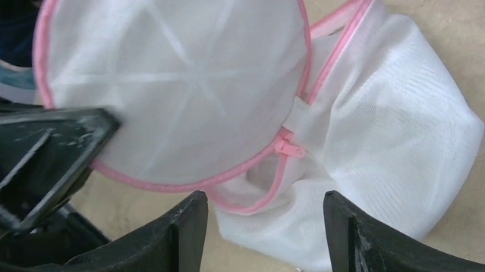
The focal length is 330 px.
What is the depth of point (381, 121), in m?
0.193
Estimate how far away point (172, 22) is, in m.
0.169
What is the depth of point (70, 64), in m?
0.169
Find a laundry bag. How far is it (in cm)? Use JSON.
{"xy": [277, 110], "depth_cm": 22.0}
